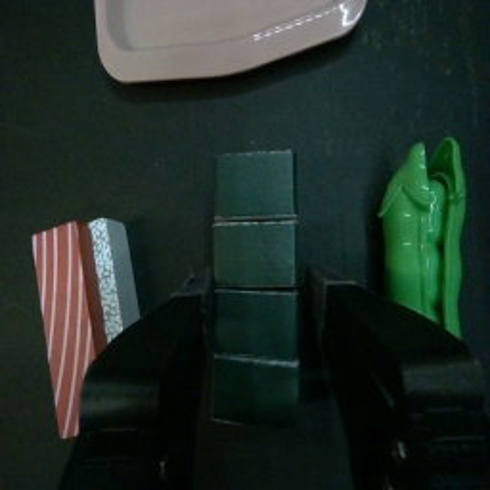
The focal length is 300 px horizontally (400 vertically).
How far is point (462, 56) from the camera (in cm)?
15.3
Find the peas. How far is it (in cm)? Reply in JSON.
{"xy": [427, 222], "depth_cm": 12.9}
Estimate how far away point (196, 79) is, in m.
0.164
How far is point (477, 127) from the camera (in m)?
0.150
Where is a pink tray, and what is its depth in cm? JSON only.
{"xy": [226, 39], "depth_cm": 16.1}
